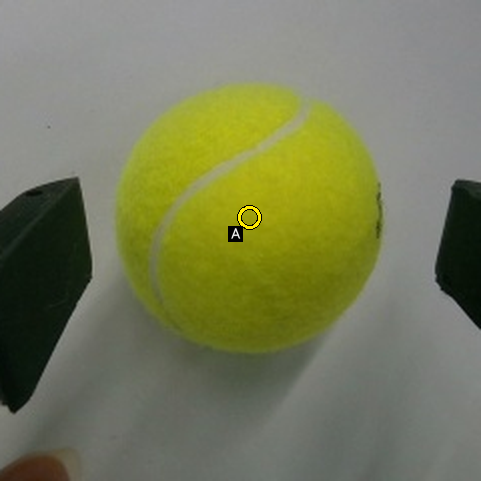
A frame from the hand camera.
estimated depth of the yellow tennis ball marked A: 8.1cm
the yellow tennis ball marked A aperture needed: 5.8cm
